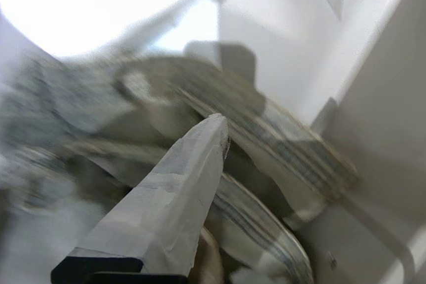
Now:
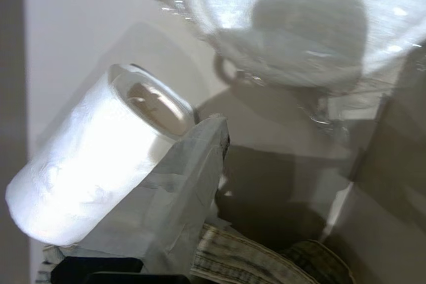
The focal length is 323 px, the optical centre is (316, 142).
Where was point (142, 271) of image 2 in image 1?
on the gripper
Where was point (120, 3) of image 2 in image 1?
out of view
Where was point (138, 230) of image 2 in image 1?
on the gripper
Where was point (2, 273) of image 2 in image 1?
out of view
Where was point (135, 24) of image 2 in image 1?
out of view
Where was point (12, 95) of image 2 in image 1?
out of view
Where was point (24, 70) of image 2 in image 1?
out of view
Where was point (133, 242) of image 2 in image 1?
on the gripper
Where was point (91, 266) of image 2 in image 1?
on the gripper
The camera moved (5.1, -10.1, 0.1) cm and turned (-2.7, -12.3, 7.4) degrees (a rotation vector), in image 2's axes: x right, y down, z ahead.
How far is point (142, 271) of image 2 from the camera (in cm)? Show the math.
Match in image 1: it moves with the camera, so can't triangulate
Estimated depth ≈ 7.8 cm
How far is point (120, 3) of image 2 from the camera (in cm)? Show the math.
Match in image 1: out of view, so can't triangulate
Estimated depth ≈ 18.4 cm
